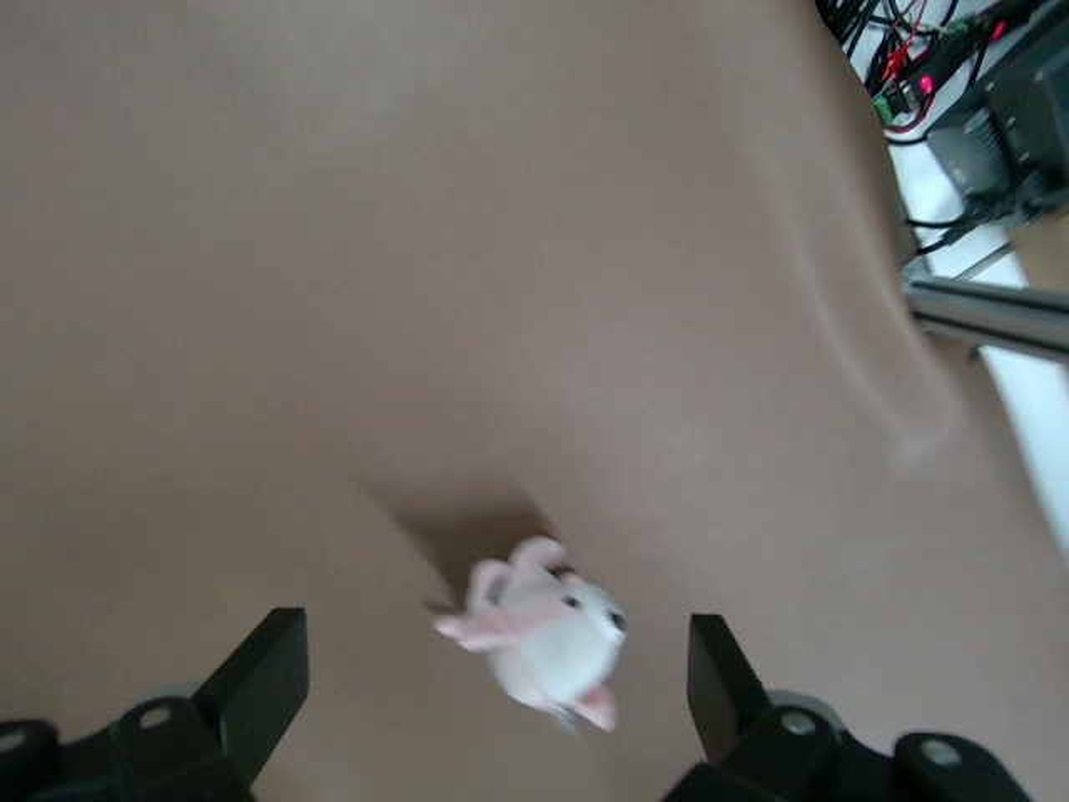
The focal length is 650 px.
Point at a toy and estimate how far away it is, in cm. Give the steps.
Position in the image: (552, 630)
Opposite edges: (505, 689), (597, 588)
Size in the image = sqrt((597 - 505)^2 + (689 - 588)^2) = 137 px
Physical size ≈ 11.4 cm
Distance from the camera = focal length * physical size / size in the image = 650 * 11.4 / 137 = 54.1 cm
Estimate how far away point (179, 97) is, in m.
0.49
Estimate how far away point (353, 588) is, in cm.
63.6
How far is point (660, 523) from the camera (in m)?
0.67
